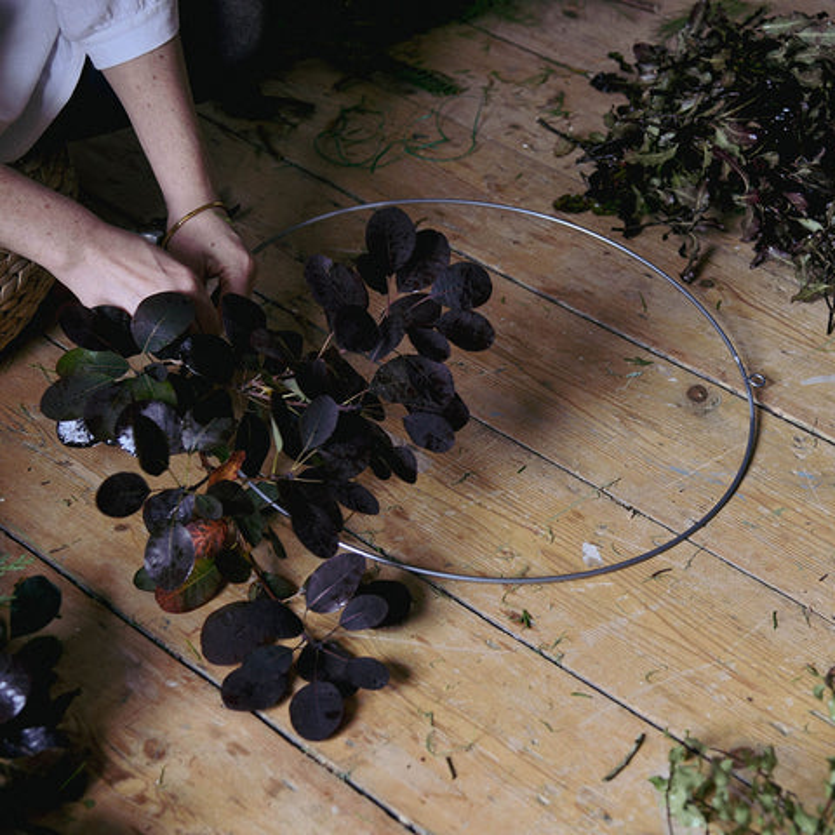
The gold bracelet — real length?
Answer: 5.7 centimetres.
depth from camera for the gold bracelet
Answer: 112.9 centimetres.
